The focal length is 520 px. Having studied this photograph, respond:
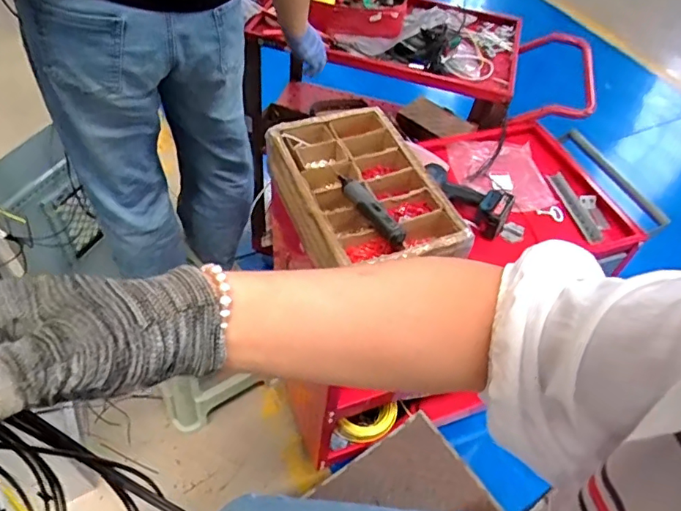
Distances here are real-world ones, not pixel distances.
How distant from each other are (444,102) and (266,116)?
22.31 inches

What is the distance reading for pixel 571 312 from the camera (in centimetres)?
26.9

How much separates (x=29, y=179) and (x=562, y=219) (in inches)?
50.88

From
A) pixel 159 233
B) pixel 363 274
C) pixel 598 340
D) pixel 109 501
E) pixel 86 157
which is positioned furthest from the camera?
pixel 109 501

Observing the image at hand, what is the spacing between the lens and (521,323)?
284mm

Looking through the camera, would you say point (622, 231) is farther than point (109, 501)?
No

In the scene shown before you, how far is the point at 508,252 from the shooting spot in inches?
43.02

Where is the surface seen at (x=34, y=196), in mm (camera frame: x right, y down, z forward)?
(-795, -153, 1349)

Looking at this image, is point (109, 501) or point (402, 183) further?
point (109, 501)

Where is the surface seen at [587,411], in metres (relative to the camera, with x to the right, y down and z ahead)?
(0.127, 0.080, 0.267)

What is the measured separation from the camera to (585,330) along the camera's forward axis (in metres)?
0.25

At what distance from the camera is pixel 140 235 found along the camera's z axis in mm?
1087

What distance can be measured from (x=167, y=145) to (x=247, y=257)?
2.304 ft

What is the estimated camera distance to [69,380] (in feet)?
0.67

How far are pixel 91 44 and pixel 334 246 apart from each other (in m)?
0.47

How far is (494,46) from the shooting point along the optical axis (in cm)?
144.5

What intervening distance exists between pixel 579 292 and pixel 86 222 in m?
1.52

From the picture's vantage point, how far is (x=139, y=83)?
0.82 metres

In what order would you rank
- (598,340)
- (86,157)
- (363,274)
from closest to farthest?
(598,340) → (363,274) → (86,157)

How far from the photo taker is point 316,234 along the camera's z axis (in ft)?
2.96

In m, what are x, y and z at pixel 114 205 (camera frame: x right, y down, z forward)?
(-0.449, -0.100, 1.031)

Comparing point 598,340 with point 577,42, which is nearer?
point 598,340

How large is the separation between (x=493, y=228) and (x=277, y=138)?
0.47 meters
